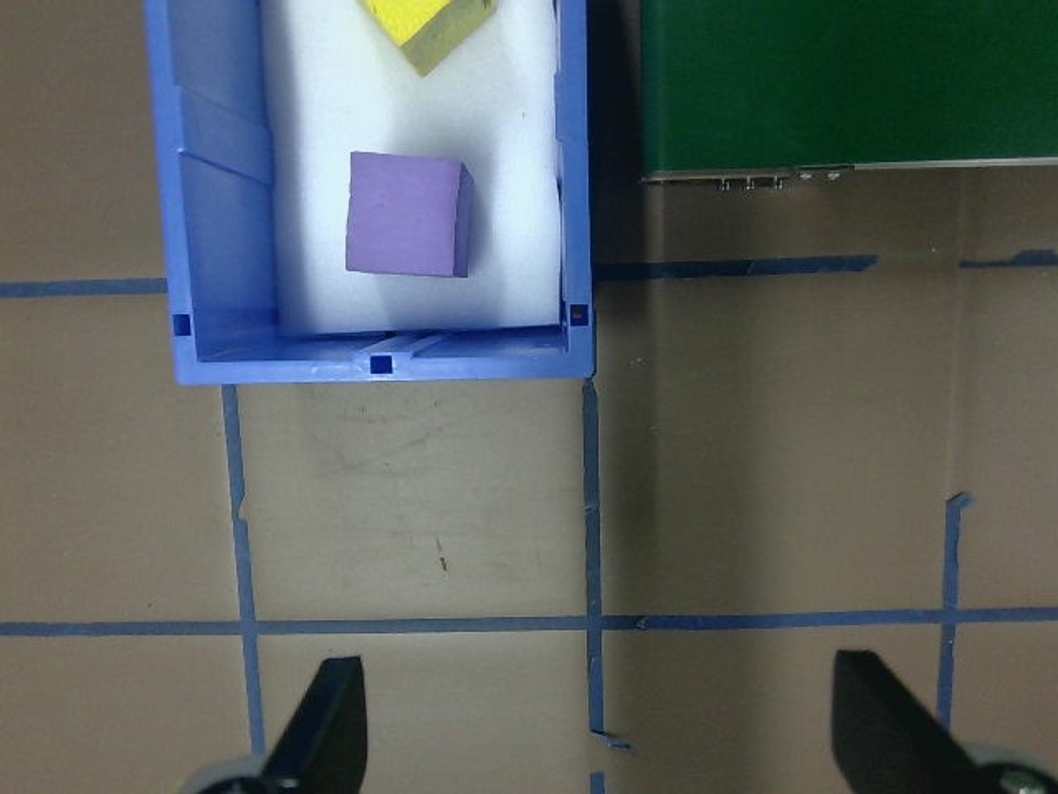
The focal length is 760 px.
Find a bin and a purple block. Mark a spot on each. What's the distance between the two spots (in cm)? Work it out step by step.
Bin: pixel (214, 164), depth ≈ 39.4 cm
Purple block: pixel (409, 214), depth ≈ 40.9 cm
Offset across the image ≈ 10.1 cm
Depth offset = 40.9 − 39.4 = 1.5 cm
Total distance = √(offset across the image² + depth offset²) = √(10.1² + 1.5²) = 10.2 cm
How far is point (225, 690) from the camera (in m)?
0.555
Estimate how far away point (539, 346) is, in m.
0.408
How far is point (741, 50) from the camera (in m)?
0.403
